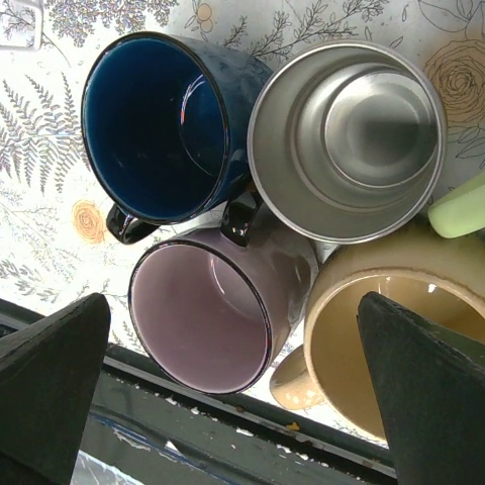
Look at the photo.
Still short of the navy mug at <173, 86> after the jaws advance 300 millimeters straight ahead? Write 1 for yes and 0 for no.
0
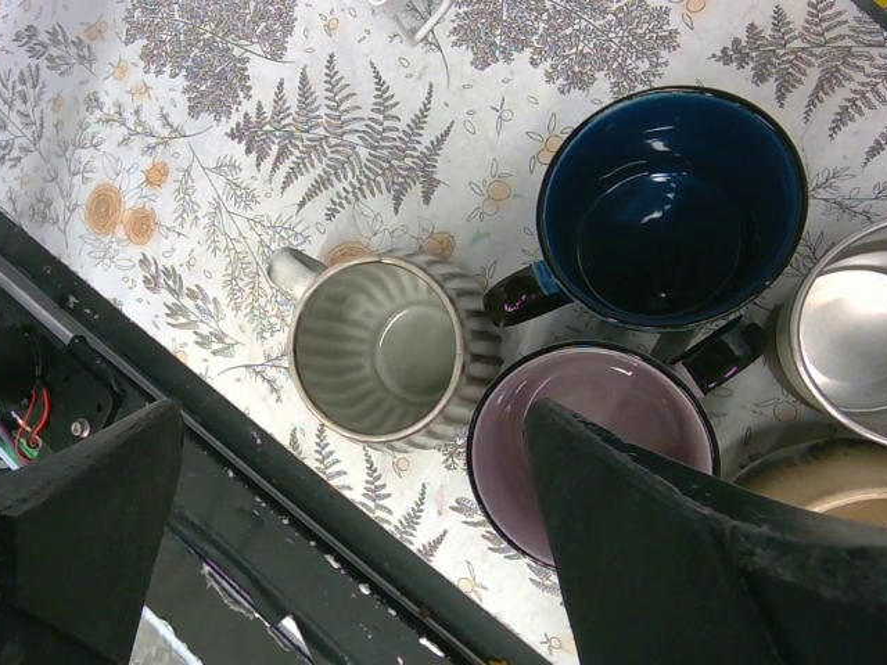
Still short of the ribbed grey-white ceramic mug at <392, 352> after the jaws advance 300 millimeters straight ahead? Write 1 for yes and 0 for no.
0
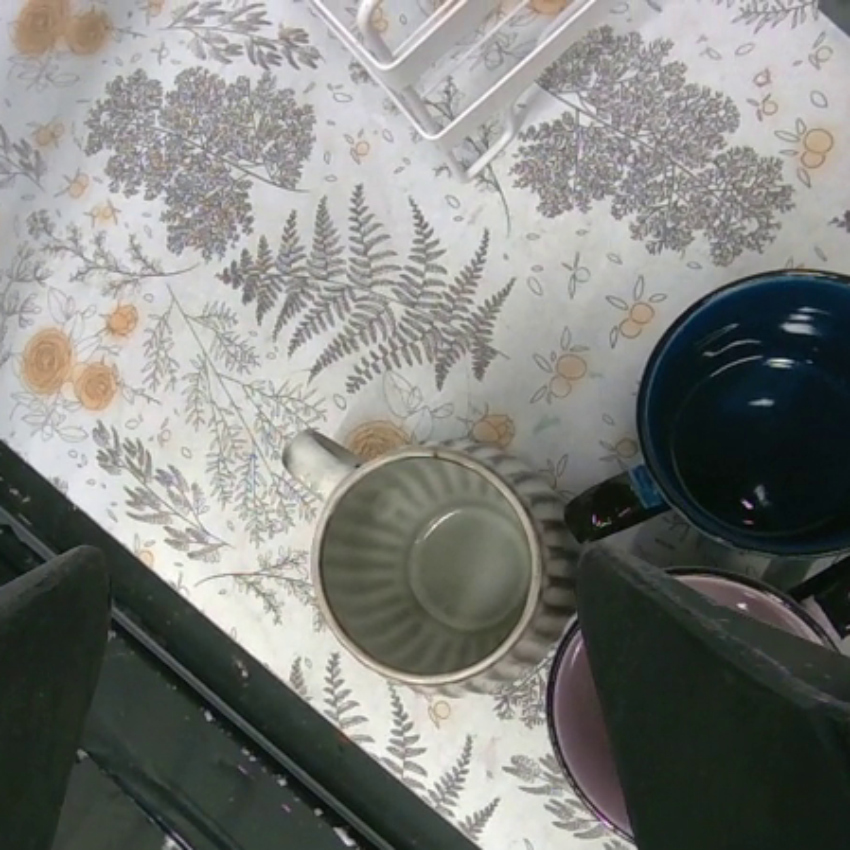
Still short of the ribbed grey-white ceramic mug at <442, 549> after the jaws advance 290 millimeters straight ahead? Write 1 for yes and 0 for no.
0
